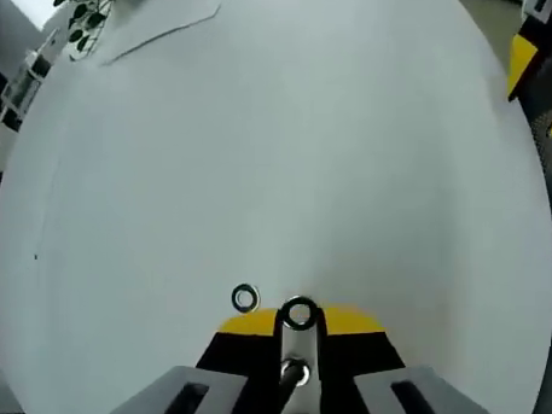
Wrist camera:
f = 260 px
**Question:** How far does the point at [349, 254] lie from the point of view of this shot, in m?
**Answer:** 0.149

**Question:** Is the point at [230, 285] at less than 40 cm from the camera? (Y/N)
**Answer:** Y

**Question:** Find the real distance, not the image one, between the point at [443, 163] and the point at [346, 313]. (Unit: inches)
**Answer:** 4.8

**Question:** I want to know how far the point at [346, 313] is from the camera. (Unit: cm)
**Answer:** 9.5

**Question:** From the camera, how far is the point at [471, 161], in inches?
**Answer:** 5.4

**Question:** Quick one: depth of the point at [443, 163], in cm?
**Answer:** 14.4

